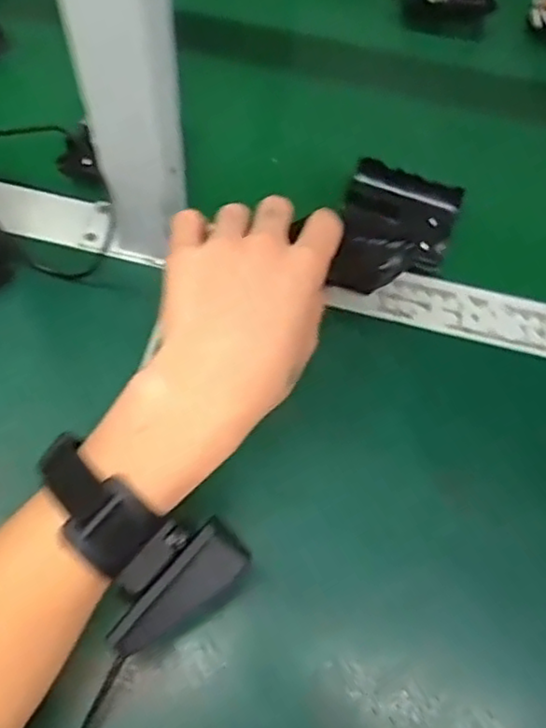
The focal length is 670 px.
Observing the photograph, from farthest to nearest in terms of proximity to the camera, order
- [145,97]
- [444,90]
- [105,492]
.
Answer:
[444,90], [145,97], [105,492]

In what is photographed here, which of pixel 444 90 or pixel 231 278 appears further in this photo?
pixel 444 90

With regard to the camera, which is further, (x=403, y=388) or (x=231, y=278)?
(x=403, y=388)

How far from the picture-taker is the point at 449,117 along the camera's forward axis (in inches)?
26.04

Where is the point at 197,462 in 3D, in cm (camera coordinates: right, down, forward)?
(-3.5, 4.4, 31.6)

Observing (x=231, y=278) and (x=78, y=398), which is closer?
(x=231, y=278)

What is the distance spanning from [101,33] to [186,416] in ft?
0.598

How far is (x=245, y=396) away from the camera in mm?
327

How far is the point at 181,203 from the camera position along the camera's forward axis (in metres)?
0.423

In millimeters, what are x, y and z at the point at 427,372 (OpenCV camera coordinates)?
(101, 4, 446)

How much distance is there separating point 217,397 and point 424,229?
0.233 m

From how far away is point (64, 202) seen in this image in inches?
18.27

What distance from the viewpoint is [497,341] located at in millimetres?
443

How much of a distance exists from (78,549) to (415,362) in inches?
9.78

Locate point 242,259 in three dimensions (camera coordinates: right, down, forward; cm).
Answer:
(-1.6, -5.3, 32.9)

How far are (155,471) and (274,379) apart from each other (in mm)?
73

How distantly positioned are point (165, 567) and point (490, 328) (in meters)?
0.259

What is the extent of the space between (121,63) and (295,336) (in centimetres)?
15.8

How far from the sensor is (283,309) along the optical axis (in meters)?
0.329

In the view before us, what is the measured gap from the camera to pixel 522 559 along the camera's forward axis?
1.368ft

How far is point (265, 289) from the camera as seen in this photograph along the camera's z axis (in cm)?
32.6

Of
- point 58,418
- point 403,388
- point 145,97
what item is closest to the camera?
point 145,97

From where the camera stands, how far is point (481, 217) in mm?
713
